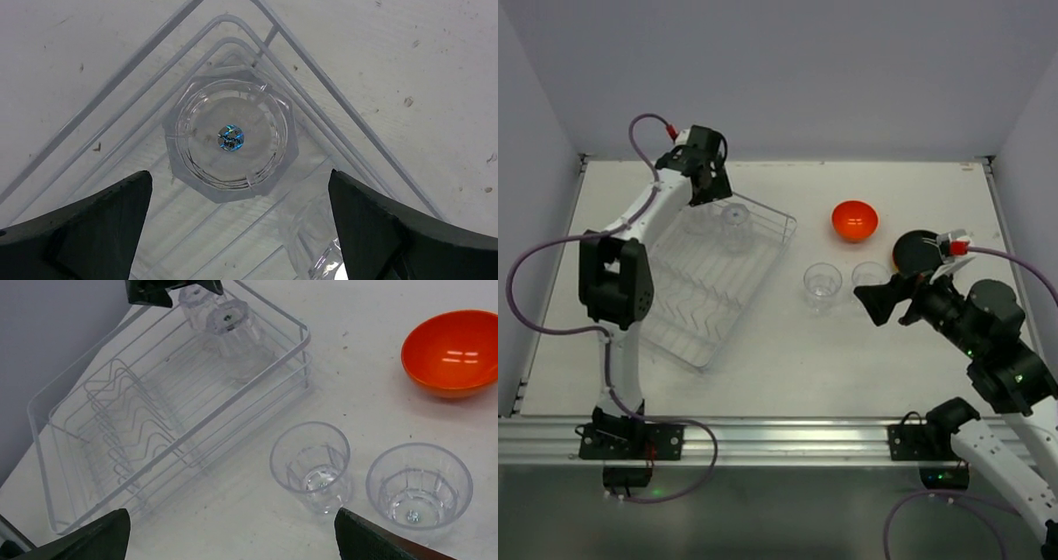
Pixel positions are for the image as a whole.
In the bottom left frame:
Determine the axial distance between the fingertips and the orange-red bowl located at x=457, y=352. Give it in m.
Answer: 0.278
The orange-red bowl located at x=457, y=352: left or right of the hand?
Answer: right
